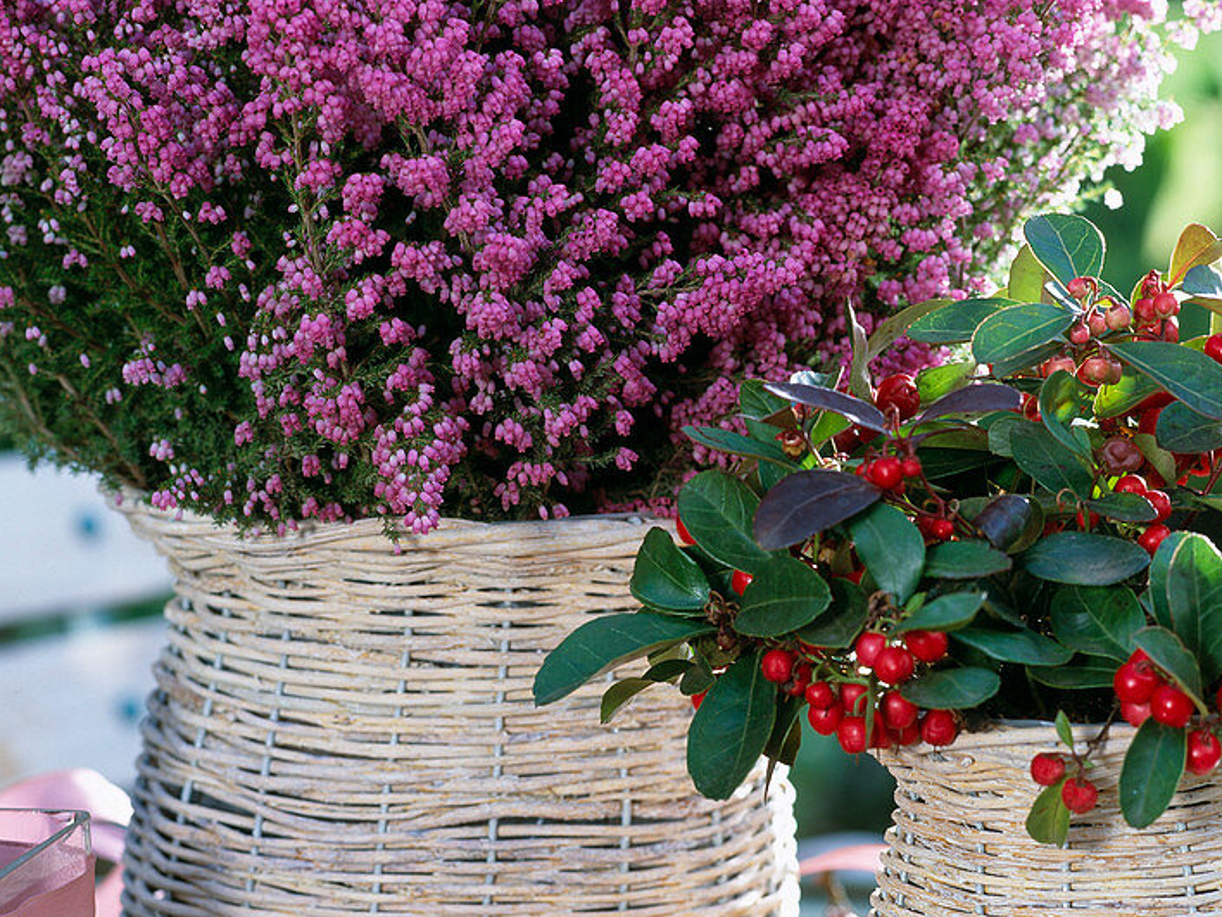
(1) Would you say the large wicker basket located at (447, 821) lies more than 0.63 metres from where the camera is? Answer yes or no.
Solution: Yes.
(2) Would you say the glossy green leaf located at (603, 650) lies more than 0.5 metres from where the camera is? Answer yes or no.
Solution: Yes.
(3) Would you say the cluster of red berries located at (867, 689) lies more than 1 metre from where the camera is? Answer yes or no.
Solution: No.
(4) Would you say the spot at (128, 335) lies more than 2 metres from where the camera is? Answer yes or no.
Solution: No.
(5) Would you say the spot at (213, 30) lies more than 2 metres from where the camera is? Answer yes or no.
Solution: No.
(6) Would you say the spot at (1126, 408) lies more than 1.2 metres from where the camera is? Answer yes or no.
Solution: No.
